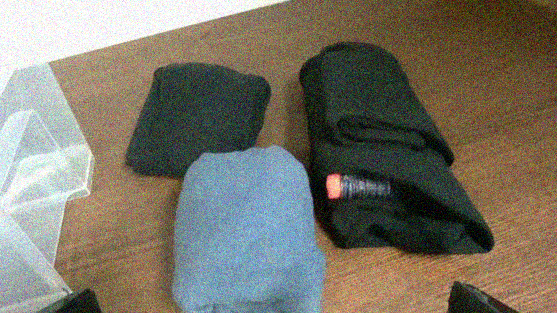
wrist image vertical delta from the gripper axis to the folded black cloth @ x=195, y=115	Up: 0.001 m
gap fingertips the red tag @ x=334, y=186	0.163 m
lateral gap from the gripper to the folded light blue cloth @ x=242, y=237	Left: 0.011 m
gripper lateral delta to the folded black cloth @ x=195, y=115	Left: 0.059 m
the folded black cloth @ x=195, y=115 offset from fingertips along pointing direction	0.224 m
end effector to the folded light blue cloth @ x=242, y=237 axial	0.091 m
